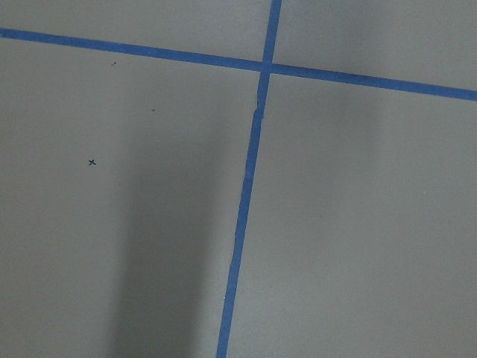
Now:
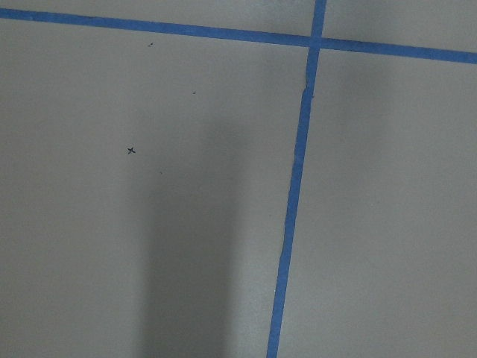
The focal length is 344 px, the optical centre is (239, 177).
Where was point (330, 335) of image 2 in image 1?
[275, 340]
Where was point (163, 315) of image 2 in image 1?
[118, 320]
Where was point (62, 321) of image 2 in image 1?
[20, 324]
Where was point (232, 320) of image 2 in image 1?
[184, 325]
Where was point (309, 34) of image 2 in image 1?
[261, 60]
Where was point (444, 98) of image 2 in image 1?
[382, 121]
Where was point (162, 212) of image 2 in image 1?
[119, 221]
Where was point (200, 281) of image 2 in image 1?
[155, 288]
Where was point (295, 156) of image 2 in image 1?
[246, 172]
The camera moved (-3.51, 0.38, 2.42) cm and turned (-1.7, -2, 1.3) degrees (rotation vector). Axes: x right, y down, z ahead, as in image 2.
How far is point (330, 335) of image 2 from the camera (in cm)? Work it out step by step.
Same point in image 1: (275, 340)
Lens distortion: small
Without the rotation = (275, 340) rotated by (1.7, 2, -1.3) degrees = (290, 327)
Disparity in x = 290 − 330 = -40 px
Pixels from centre = 290 − 239 = 51 px
Depth = (focal length × move right − pixels from centre × move ahead) / disparity = (344 × (-3.51) − 51 × 2.42) / (-40) = (-1207.44 − 123.42) / (-40) = -1330.86 / (-40) = 33.3 cm
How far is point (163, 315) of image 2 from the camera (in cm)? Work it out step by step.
Same point in image 1: (118, 320)
Lens distortion: small
Without the rotation = (118, 320) rotated by (1.7, 2, -1.3) degrees = (136, 309)
Disparity in x = 136 − 163 = -27 px
Pixels from centre = 136 − 239 = -103 px
Depth = (focal length × move right − pixels from centre × move ahead) / disparity = (344 × (-3.51) − (-103) × 2.42) / (-27) = (-1207.44 − (-249.26)) / (-27) = -958.18 / (-27) = 35.5 cm
